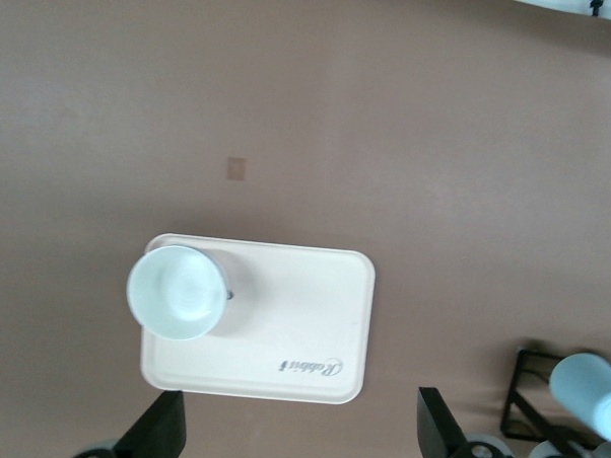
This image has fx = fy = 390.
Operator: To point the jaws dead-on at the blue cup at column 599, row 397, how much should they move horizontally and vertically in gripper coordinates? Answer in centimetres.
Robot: You'd move 29.2 centimetres right and 11.5 centimetres down.
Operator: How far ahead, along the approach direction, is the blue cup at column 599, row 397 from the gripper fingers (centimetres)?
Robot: 23.2 centimetres ahead.
